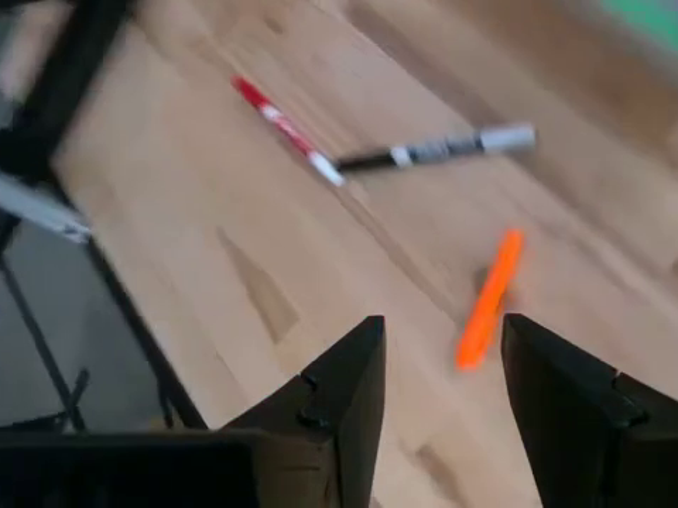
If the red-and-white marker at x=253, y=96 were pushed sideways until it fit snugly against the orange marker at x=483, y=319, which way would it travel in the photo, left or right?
Right.
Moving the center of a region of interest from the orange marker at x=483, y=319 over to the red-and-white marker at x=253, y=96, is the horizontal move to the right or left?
Left.
